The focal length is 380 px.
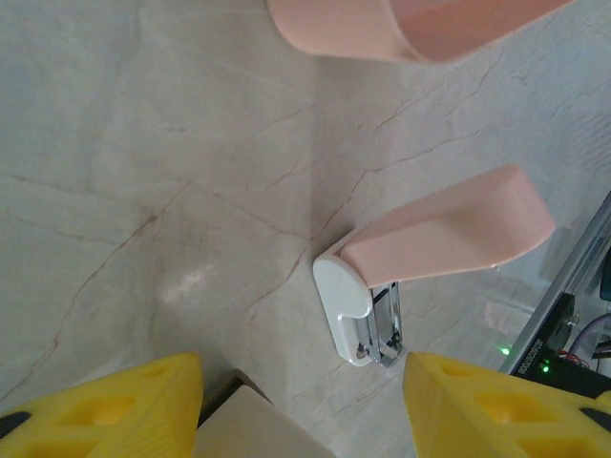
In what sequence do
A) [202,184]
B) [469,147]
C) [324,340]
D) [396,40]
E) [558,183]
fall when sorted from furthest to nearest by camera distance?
[558,183] > [469,147] > [324,340] > [202,184] > [396,40]

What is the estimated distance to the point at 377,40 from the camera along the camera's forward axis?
0.080 meters

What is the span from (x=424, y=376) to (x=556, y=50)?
255 mm

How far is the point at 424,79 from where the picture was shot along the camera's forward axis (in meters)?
0.155

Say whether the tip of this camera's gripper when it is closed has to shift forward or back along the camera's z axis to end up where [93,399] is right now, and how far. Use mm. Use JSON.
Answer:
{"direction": "back", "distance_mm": 23}

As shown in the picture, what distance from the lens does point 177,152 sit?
3.77 inches

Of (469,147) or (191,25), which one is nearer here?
(191,25)

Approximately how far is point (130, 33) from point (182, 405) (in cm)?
8.2

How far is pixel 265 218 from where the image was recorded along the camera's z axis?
4.68 inches

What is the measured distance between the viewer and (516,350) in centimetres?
34.0

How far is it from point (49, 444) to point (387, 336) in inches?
4.64

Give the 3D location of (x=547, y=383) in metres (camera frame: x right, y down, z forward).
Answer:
(0.227, 0.141, 0.341)

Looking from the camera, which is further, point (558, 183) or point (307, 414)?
point (558, 183)

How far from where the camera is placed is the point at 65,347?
0.089 metres

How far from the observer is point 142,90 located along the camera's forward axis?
87 millimetres

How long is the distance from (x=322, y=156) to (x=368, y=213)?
0.036 m

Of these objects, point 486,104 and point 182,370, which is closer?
point 182,370

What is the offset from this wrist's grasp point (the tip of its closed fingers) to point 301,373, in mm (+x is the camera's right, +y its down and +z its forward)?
(0, 22, 56)

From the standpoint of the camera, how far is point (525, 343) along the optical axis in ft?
1.145

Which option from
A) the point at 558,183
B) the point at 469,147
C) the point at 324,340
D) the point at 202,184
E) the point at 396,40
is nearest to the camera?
the point at 396,40

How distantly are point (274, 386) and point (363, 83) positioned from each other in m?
0.116

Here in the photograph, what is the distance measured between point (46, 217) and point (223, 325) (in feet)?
0.194

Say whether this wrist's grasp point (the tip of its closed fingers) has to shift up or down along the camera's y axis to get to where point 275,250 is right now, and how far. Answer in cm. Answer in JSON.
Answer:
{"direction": "up", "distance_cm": 2.8}

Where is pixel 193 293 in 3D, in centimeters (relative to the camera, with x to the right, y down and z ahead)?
(-3.1, 1.8, 10.8)

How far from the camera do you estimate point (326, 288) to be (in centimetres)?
13.6

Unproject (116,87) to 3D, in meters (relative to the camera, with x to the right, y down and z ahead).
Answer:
(-0.041, -0.032, 0.083)

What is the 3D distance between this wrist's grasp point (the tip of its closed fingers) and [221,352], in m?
0.038
